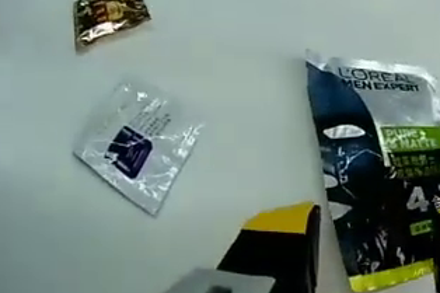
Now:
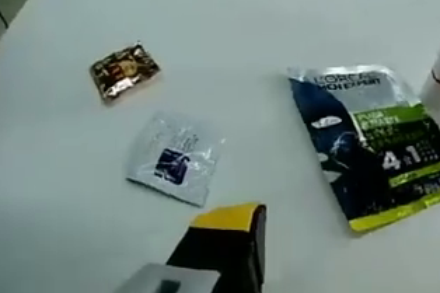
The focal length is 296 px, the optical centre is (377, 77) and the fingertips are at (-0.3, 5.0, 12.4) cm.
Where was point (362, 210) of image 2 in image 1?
[368, 264]
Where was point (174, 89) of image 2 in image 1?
[161, 46]
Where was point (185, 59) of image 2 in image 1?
[184, 13]
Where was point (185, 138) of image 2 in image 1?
[153, 116]
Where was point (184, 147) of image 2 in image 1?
[149, 129]
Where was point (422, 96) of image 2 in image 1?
out of view
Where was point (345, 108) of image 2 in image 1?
[371, 117]
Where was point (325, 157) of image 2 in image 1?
[333, 182]
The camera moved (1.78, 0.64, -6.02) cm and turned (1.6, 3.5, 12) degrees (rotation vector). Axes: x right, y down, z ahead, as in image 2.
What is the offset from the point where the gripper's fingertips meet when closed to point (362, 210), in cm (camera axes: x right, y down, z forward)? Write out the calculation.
Same point in image 1: (368, 264)
Lens distortion: too large to triangulate
Estimated depth ~ 18.4 cm
Right of the camera ~ -1.0 cm
Down from the camera ~ 8.9 cm
From the fingertips = (right, down, depth) - fingertips = (-1.0, 8.9, 18.4) - (-0.3, 5.0, 12.4) = (-0.7, 3.9, 6.0) cm
Between the fingers? no
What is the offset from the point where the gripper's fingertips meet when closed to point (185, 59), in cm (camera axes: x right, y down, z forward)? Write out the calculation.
Same point in image 1: (184, 13)
Lens distortion: significant, but it mostly cancels in the depth
With the camera's turn undone = (184, 13) rotated by (-1.6, -3.5, -12) degrees = (149, 64)
Disparity in x = 149 - 185 = -36 px
Pixels from centre = 149 - 377 = -228 px
Depth = (focal length * move right - pixels from centre * move ahead) / disparity = (296 * 1.78 - (-228) * (-6.02)) / (-36) = (526.88 - 1372.56) / (-36) = -845.68 / (-36) = 23.5 cm
Right of the camera ~ -17.9 cm
Down from the camera ~ -1.7 cm
From the fingertips = (right, down, depth) - fingertips = (-17.9, -1.7, 23.5) - (-0.3, 5.0, 12.4) = (-17.6, -6.7, 11.1) cm
Between the fingers? no
